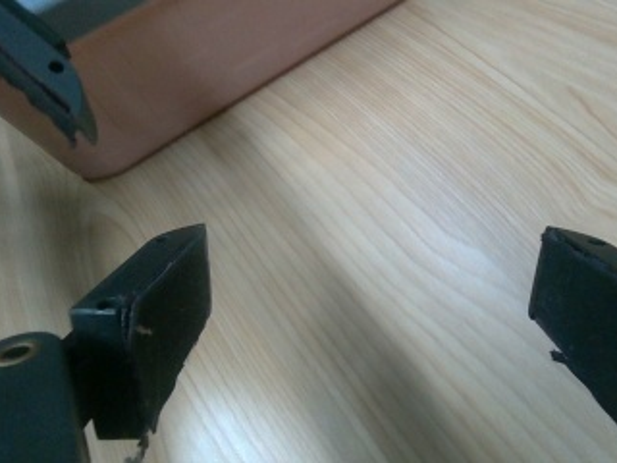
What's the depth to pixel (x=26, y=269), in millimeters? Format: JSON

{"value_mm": 216}

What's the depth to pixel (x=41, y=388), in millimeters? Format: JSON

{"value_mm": 53}

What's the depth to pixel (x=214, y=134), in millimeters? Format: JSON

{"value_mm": 239}

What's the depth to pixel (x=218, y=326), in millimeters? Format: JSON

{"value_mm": 175}

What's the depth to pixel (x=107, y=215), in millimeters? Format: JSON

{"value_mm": 224}

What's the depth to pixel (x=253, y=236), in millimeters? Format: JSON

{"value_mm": 195}

